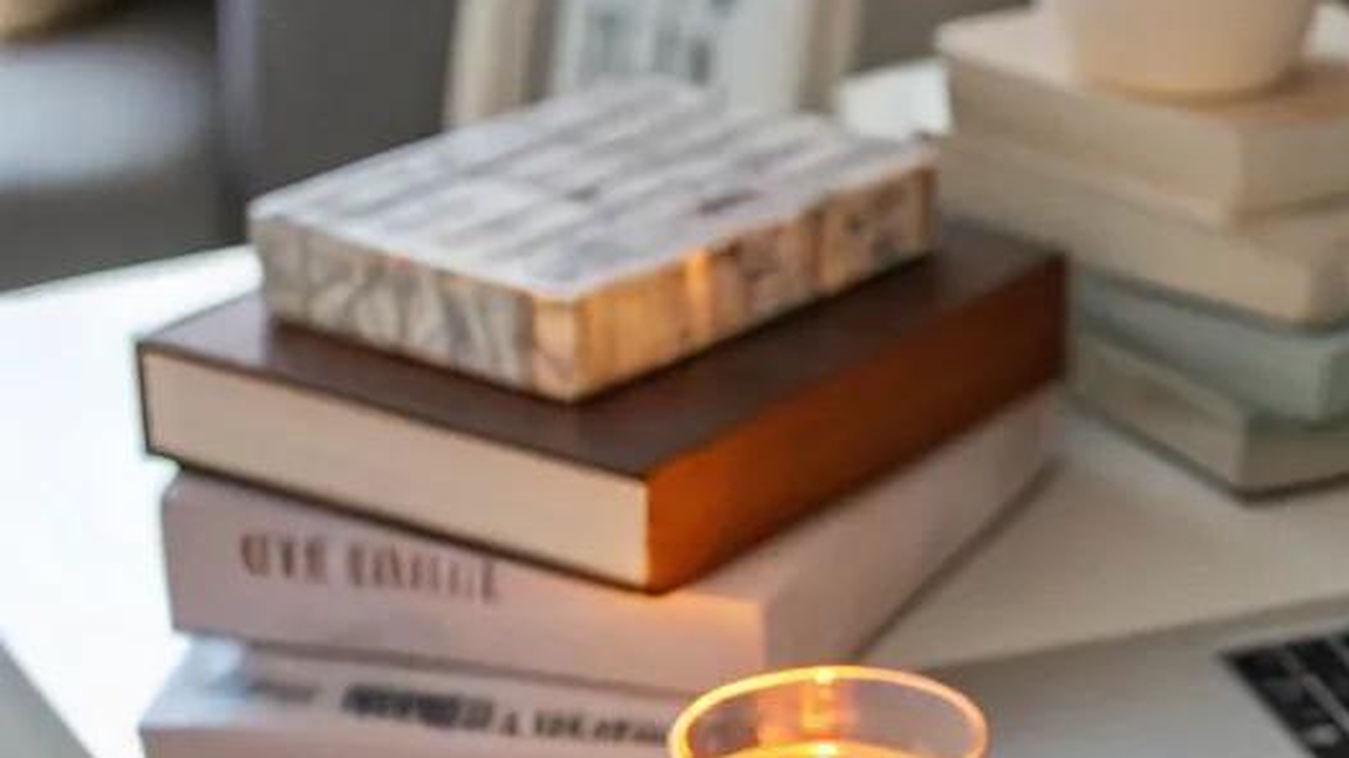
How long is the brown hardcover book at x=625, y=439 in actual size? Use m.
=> about 0.25 m
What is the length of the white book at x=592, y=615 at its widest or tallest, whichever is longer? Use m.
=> about 0.24 m
